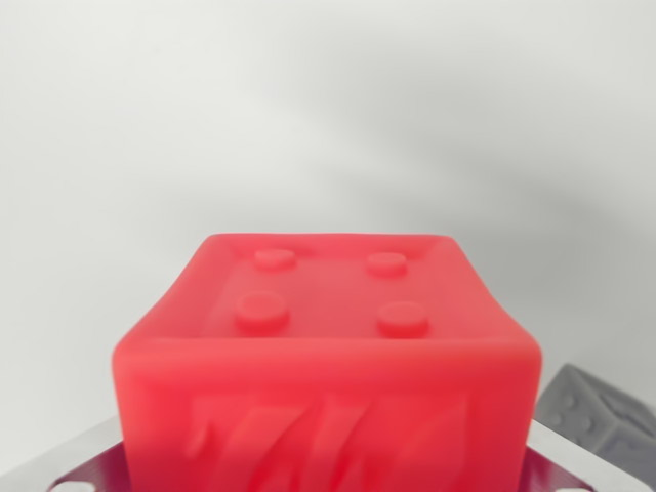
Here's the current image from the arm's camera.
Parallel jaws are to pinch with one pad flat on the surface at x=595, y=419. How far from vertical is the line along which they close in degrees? 89
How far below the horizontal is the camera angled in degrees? 73
